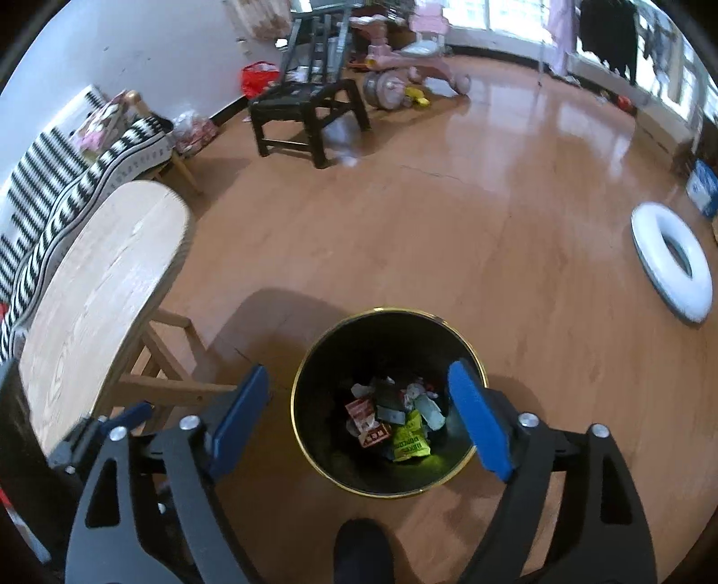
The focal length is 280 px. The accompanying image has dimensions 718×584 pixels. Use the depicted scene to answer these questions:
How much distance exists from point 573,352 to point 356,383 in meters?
0.52

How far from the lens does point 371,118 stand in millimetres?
1153

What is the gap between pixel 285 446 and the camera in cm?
52.8

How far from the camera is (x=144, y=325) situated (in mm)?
207

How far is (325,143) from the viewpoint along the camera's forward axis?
107.8 centimetres

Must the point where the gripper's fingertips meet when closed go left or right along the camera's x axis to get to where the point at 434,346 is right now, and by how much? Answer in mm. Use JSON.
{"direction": "right", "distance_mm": 110}

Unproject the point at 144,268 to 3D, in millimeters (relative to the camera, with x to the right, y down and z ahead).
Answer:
(-231, -27, 228)

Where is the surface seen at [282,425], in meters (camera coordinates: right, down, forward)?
(-0.176, 0.294, 0.553)

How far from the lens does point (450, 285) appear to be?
649mm

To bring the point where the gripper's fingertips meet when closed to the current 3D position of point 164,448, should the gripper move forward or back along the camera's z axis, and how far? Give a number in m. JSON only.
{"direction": "back", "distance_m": 0.072}

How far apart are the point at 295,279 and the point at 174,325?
0.40 metres

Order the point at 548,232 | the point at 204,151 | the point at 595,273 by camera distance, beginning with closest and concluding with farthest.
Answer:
1. the point at 595,273
2. the point at 548,232
3. the point at 204,151

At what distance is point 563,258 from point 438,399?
541 millimetres

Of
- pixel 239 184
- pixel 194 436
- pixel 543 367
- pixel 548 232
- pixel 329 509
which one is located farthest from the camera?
pixel 239 184

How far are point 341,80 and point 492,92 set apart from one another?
1.07 meters

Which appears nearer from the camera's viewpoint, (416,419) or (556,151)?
(416,419)

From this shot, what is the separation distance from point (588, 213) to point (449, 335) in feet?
2.73

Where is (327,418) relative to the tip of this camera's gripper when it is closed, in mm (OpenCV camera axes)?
(-55, 168, 293)

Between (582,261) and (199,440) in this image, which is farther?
(582,261)

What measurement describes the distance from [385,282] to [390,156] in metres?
0.56

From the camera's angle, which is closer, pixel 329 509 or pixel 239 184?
pixel 329 509

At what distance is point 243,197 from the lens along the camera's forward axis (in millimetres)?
987

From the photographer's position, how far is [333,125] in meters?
1.17

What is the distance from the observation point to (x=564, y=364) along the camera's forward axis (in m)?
0.50

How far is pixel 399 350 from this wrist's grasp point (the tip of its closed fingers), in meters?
0.35

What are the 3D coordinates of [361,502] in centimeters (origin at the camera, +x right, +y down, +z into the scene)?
(0.2, 42.3, 44.5)

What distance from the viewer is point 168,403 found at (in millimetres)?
342
